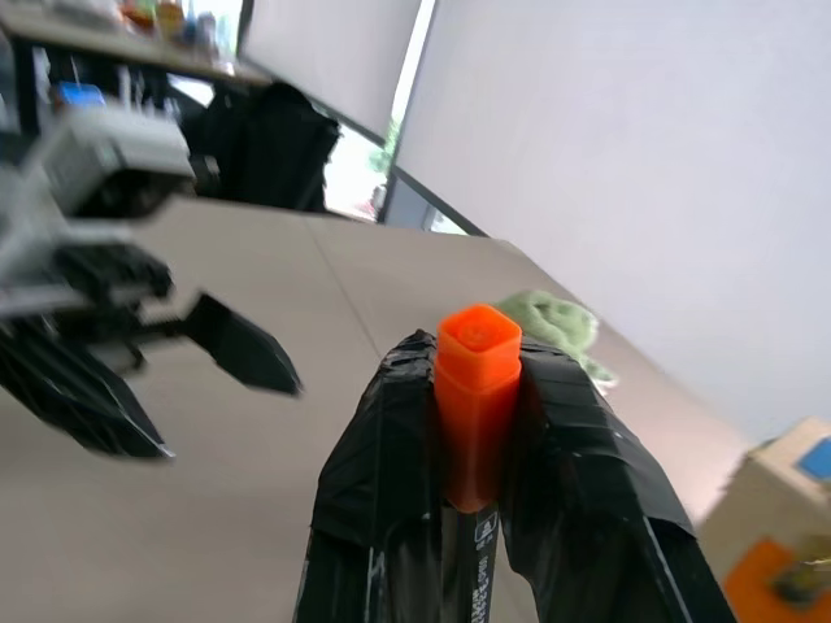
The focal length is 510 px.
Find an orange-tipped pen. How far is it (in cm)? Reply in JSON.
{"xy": [477, 353], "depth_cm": 6.9}
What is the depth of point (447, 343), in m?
0.073
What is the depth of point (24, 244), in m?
0.191
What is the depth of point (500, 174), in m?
1.021
